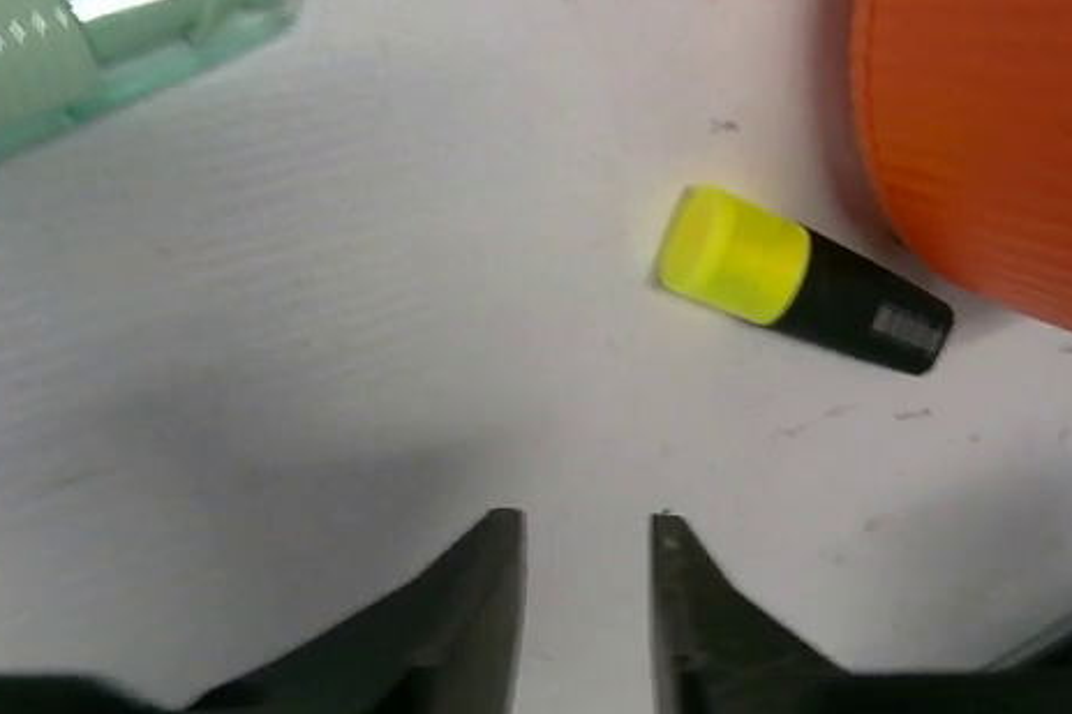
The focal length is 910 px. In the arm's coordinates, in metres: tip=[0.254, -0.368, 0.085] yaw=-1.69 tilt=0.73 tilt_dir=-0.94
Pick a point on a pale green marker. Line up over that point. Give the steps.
Pale green marker: pixel (19, 45)
Going straight down, the gripper lands at: (420, 396)
Error right in the image ≈ -0.062 m
Error up in the image ≈ 0.074 m
Image right, in the arm's axes = (cos(yaw), sin(yaw)) = (cos(-1.69), sin(-1.69)) = (-0.119, -0.993)
Image up, in the arm's axes = (-sin(yaw), cos(yaw)) = (0.993, -0.119)
Move = error right × image right + error up × image up = -0.062 × (-0.119, -0.993) + 0.074 × (0.993, -0.119) = (0.081, 0.053) m
New position = tip + move = (0.254, -0.368) + (0.081, 0.053) = (0.335, -0.315) m
Distance to move = √(0.081² + 0.053²) = 0.097 m
Lined up already (within 0.02 m)? 0.097 ≥ 0.02, so no
